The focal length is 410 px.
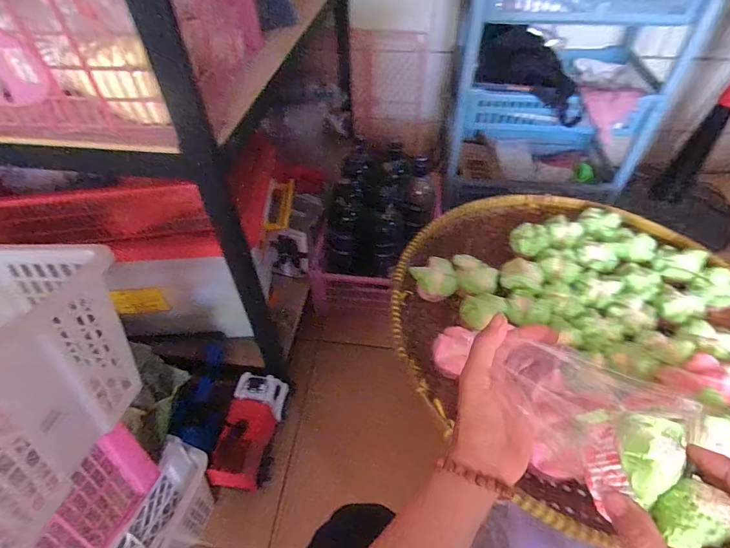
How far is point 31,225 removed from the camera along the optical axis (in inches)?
20.78

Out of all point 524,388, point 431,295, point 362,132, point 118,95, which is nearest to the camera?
point 524,388

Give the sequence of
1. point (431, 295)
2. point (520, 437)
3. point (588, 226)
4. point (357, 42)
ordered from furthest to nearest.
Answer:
point (357, 42) > point (588, 226) > point (431, 295) > point (520, 437)

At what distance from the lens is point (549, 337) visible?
1.204 feet

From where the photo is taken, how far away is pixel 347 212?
90.9 cm

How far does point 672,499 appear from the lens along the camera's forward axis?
237 mm

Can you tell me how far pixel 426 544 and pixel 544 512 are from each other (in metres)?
0.27

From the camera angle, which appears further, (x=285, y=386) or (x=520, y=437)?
(x=285, y=386)

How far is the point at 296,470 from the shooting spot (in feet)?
2.41

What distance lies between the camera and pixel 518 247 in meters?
0.80

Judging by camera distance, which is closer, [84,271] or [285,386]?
[84,271]

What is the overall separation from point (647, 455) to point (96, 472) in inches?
19.90

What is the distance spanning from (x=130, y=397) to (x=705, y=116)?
135.1cm

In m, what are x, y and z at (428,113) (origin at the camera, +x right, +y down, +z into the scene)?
(0.200, -0.505, 1.274)

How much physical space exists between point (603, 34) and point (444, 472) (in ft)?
4.04

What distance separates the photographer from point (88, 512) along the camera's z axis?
1.434 feet

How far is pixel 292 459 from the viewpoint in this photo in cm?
74.0

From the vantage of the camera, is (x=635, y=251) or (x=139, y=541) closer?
(x=139, y=541)

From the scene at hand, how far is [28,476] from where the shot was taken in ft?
1.04

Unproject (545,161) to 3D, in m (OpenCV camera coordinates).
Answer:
(0.560, -0.350, 1.256)

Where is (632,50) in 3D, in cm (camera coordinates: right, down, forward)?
(70.0, -58.5, 105.9)

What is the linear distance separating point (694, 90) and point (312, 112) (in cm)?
102.4

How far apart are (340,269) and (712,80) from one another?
107.7 centimetres
